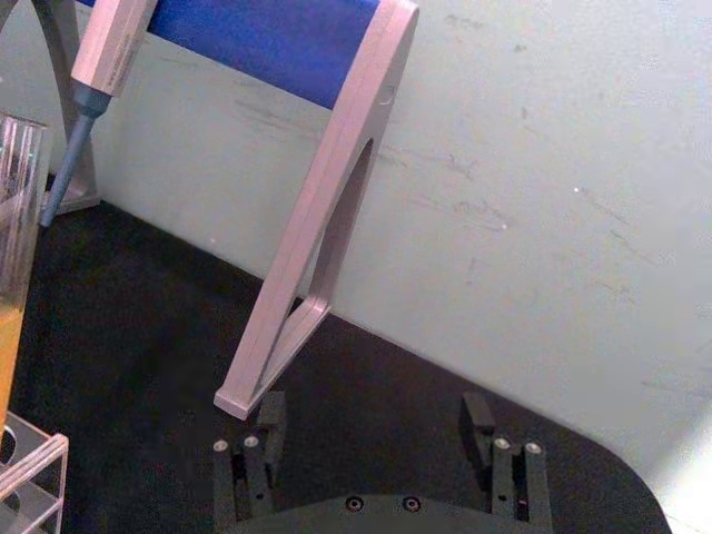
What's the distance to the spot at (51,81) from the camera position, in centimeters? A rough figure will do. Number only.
46

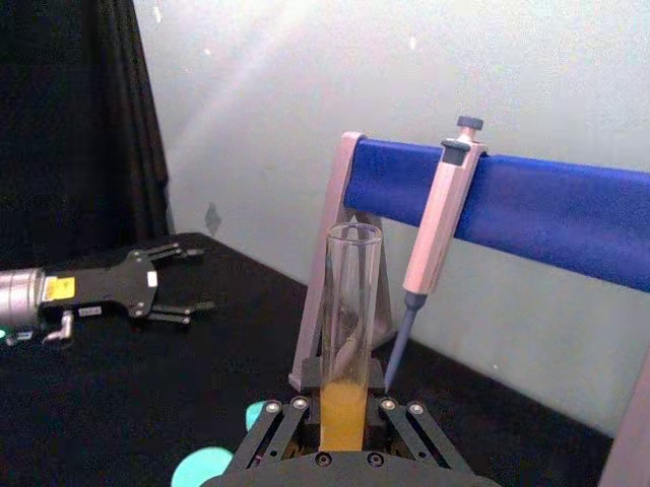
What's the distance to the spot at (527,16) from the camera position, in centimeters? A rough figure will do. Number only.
35

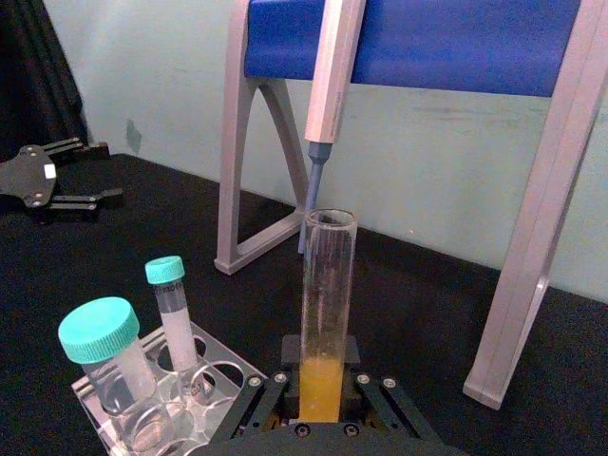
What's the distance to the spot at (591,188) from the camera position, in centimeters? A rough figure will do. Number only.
32

